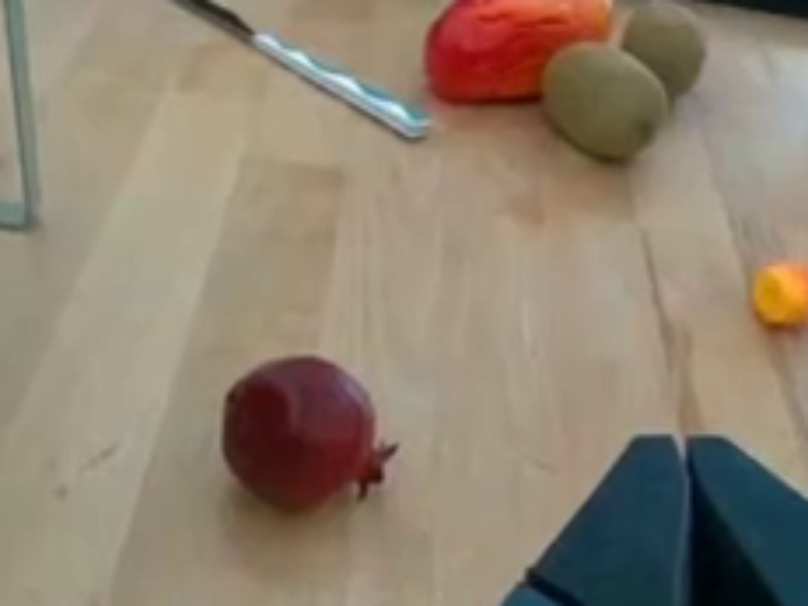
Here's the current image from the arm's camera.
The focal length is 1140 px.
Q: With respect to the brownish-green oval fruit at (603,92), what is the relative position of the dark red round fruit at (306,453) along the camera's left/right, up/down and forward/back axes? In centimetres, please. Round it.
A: left: 10, down: 15, back: 23
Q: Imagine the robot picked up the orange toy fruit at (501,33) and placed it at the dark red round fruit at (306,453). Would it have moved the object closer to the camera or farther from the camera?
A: closer
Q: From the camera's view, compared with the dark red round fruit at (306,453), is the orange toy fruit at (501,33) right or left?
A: right
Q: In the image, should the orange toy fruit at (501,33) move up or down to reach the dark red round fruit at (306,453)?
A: down
